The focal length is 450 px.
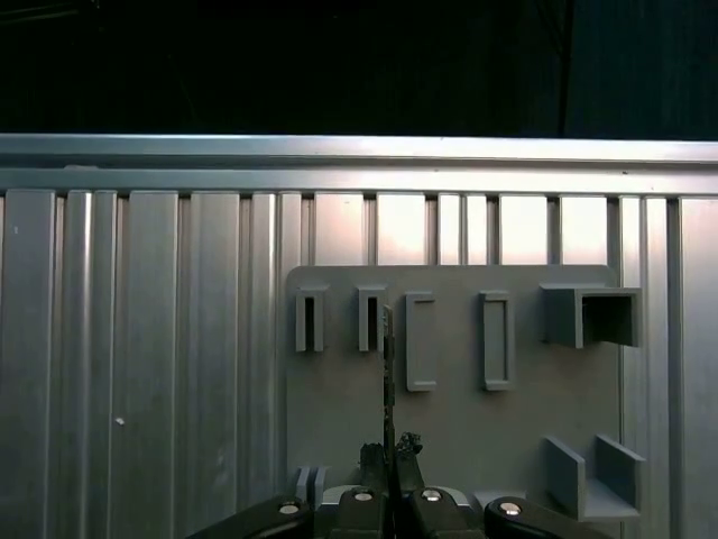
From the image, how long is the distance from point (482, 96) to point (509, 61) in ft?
0.371

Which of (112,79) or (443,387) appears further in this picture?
(112,79)

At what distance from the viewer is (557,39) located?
1.042 metres

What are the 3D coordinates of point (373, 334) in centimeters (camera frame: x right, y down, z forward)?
(0.9, 3.4, 26.2)

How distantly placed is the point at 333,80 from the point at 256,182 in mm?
879

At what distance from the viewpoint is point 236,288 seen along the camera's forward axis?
282 millimetres

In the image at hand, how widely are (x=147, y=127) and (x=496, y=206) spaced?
39.69 inches

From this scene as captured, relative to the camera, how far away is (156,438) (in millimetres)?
278

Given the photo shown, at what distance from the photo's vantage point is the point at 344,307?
0.276m

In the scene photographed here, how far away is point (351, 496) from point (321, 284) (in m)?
0.172

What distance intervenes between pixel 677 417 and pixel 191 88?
3.654ft

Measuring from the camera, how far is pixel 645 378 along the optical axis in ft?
0.926

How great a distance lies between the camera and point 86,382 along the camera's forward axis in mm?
278

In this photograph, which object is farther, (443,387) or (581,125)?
(581,125)

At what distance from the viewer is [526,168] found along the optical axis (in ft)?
0.941

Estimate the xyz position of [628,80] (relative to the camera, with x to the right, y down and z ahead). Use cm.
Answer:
(66.8, -48.0, 108.2)

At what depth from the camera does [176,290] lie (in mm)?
282

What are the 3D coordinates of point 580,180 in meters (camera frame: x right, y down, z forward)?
(0.145, -0.062, 0.286)

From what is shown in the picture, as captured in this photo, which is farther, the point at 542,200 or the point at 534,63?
the point at 534,63

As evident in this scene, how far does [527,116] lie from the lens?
41.92 inches

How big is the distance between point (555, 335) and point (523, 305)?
0.026 metres
